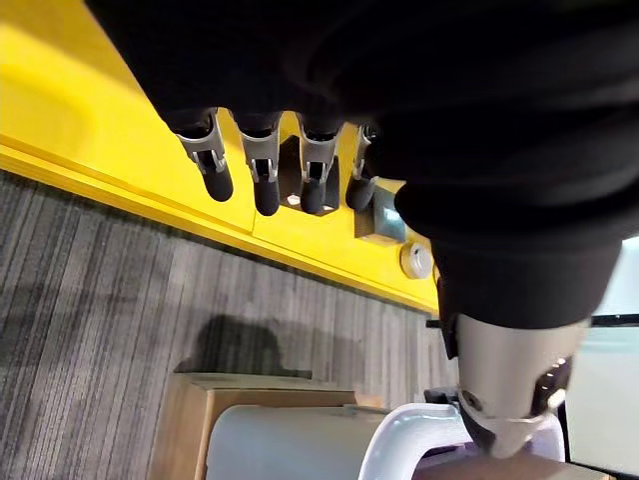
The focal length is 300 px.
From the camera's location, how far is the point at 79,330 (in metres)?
0.479

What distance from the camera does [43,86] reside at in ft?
1.089

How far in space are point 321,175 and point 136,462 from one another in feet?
1.950

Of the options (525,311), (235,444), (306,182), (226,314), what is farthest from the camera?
(226,314)

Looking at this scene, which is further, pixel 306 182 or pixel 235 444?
pixel 235 444

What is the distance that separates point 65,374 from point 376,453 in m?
0.491

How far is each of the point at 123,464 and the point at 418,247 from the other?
68.0cm

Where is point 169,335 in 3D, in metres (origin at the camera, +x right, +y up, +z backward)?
(-0.290, -0.156, -0.557)

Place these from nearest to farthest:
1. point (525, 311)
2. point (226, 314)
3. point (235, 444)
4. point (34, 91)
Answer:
point (525, 311) < point (34, 91) < point (235, 444) < point (226, 314)

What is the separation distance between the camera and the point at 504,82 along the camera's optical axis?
43 millimetres

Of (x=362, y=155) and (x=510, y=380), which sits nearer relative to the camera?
(x=510, y=380)

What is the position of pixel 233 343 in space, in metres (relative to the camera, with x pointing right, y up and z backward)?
(-0.194, -0.192, -0.628)

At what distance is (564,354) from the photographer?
6.7 centimetres

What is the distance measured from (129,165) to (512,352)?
43.9cm

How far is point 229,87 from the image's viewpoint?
0.080 metres

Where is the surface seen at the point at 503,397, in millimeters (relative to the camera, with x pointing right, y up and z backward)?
(46, -38, -79)

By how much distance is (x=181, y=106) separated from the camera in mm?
88

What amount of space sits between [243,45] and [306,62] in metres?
0.015

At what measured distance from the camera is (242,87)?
0.079 metres

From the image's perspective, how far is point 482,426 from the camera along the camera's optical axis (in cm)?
9.0

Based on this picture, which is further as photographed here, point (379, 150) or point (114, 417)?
point (114, 417)

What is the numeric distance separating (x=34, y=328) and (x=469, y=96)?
0.622 metres

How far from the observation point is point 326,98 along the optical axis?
2.96 inches
